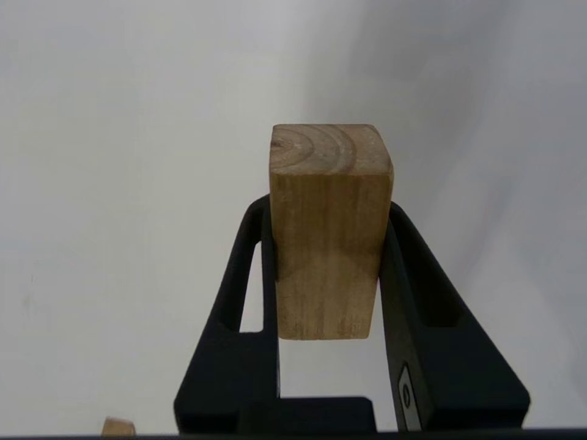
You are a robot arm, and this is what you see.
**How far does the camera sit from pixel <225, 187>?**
It's 22.1 cm away.

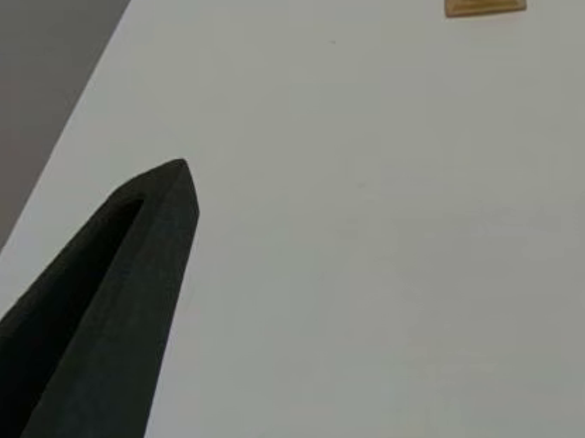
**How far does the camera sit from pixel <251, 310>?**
It's 39.5 cm away.

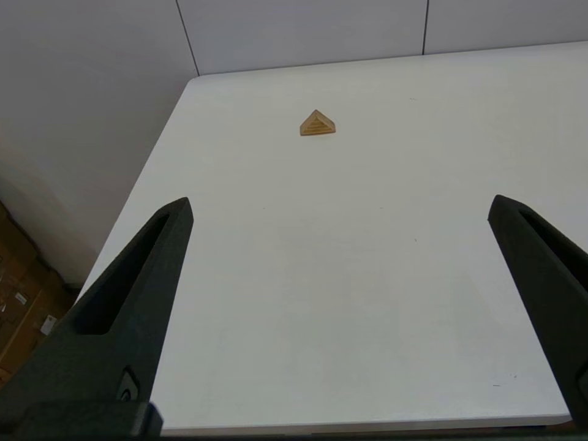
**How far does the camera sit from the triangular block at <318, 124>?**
It's 52.5 cm away.

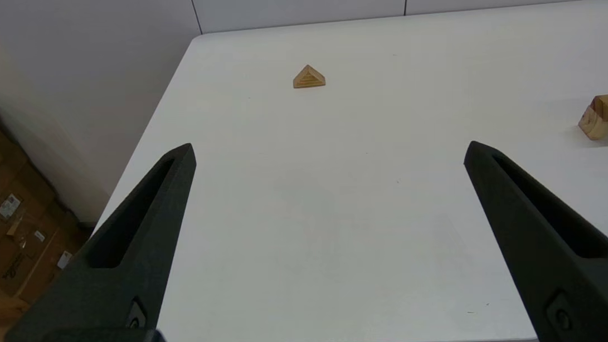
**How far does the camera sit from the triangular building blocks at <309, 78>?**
It's 52.7 cm away.

